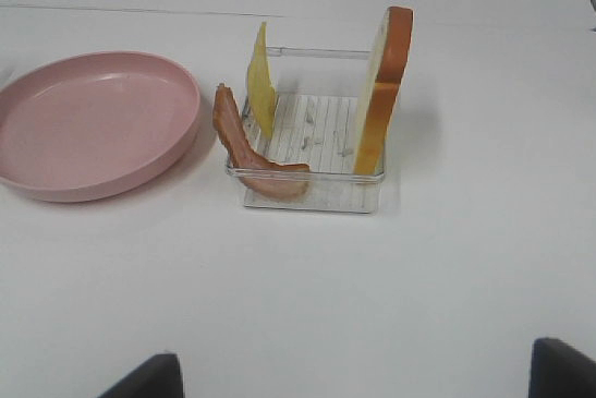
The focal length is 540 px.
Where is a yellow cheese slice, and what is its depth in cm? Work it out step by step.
Position in the image: (259, 89)
Edge pixels: (254, 45), (267, 138)
Span in pixels = sqrt((267 - 254)^2 + (138 - 45)^2) = 94 px
True span ≈ 8.6 cm
Depth = focal length * true span / span in pixels = 540 * 8.6 / 94 = 49.4 cm
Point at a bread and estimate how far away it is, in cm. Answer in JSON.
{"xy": [390, 46], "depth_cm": 42.2}
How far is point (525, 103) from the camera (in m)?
0.59
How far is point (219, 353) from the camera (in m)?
0.39
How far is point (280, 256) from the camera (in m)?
0.45
